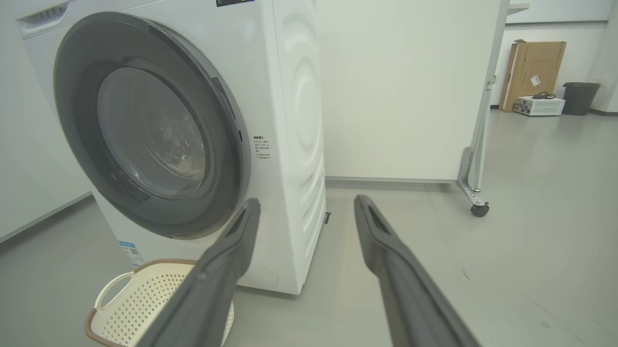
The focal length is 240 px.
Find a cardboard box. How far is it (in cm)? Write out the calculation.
Pixel: (535, 59)
Edges: (506, 70), (556, 81)
Apparent size = √((556 - 506)² + (81 - 70)²) = 51 px
Physical size ≈ 48.5 cm
Distance from the camera = focal length · physical size / apparent size = 240 · 48.5 / 51 = 228.2 cm
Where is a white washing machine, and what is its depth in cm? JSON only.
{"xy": [179, 78], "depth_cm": 42.3}
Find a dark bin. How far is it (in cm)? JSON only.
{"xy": [576, 94], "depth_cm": 236.4}
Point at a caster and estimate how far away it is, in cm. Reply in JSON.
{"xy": [479, 211], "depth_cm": 94.3}
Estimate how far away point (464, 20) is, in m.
0.850
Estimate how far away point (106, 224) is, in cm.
110.6
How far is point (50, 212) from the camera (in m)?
1.123
